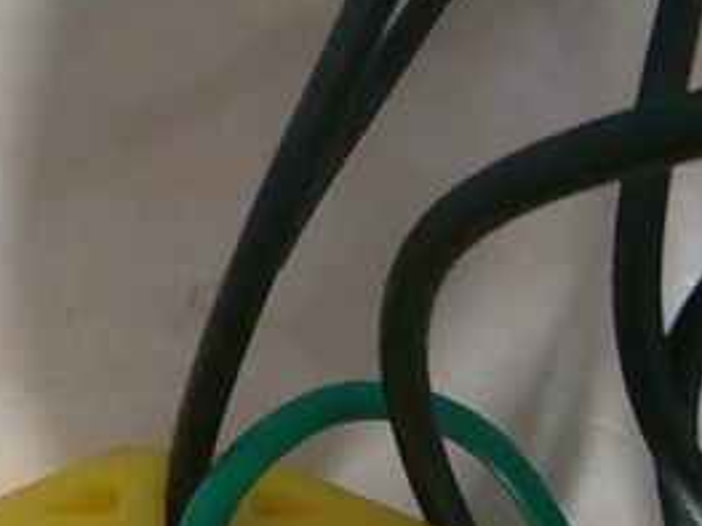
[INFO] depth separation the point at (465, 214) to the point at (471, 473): 3.9 centimetres
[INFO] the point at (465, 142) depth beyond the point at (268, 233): 3.6 centimetres
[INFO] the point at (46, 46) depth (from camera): 9.7 centimetres
